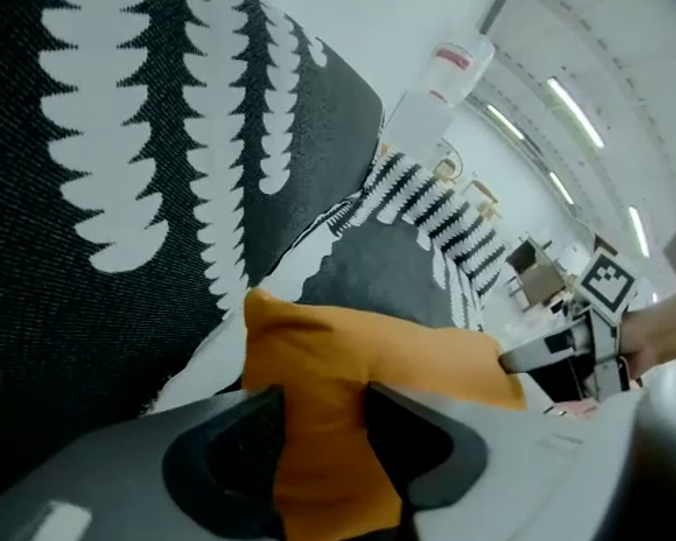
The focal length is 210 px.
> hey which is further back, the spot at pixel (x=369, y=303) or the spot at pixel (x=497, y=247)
spot at pixel (x=497, y=247)
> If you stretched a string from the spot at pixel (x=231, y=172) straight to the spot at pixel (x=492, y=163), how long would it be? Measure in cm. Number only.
475.8
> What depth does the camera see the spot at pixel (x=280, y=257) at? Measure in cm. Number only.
28.7
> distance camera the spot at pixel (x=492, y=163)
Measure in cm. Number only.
322.7
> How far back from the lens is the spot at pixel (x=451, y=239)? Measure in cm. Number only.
64.1
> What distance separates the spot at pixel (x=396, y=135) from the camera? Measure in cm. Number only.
105.6
